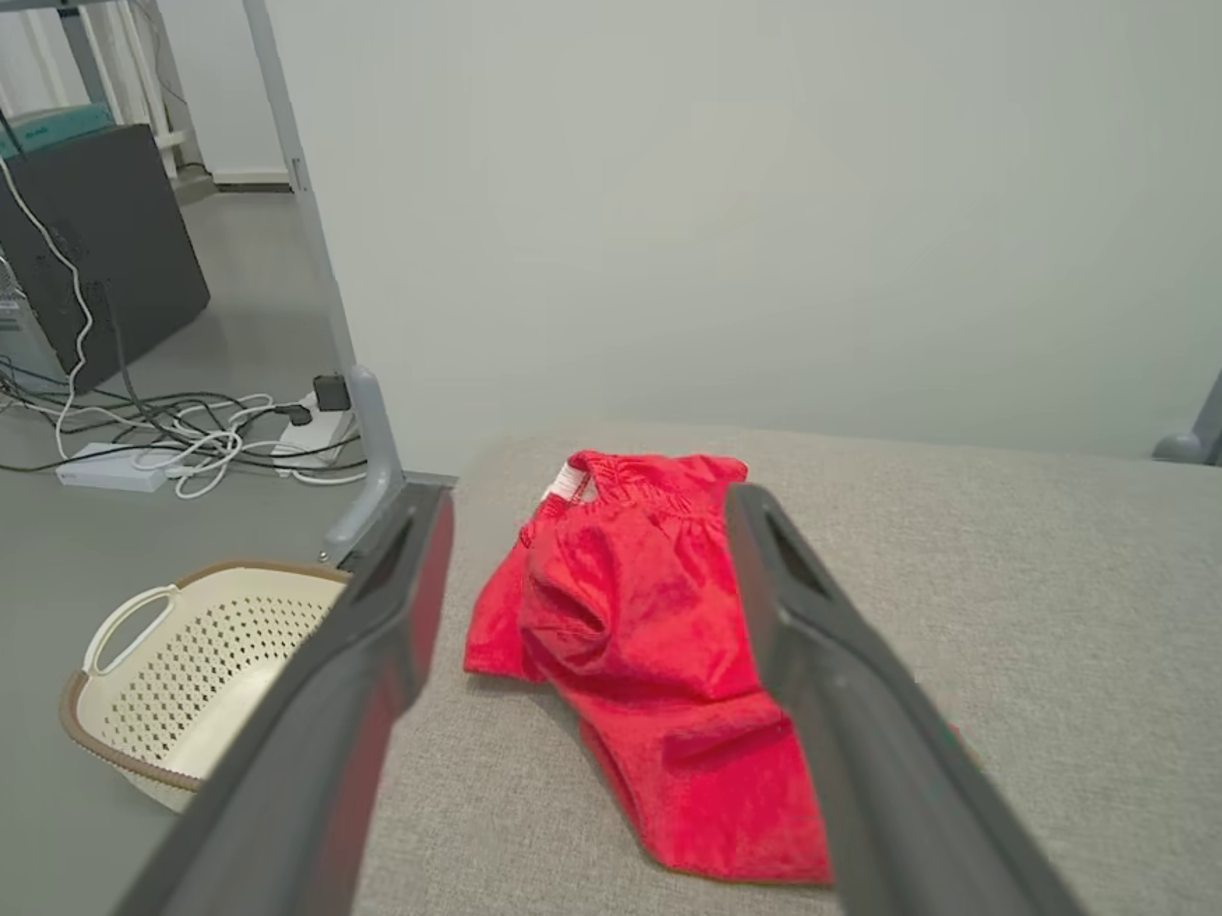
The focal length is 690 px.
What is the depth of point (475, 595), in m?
0.390
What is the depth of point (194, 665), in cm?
71.7
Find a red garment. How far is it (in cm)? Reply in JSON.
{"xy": [611, 619], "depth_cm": 26.6}
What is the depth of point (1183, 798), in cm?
25.6
